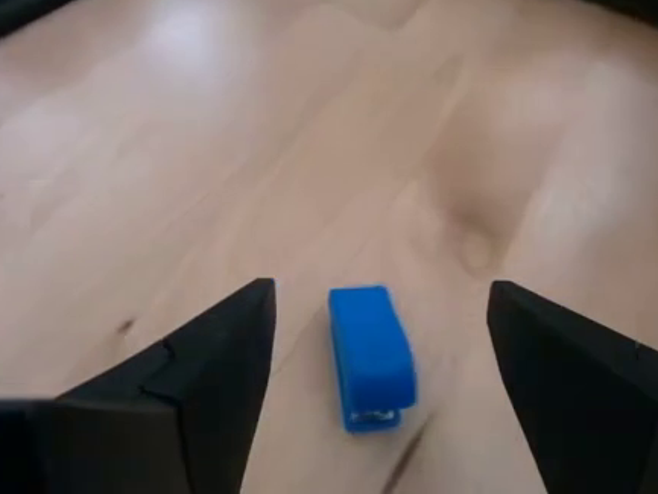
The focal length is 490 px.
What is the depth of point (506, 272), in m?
0.17
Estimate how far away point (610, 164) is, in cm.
21.2
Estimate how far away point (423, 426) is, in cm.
13.9
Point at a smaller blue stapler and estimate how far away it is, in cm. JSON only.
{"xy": [371, 348], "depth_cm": 12.7}
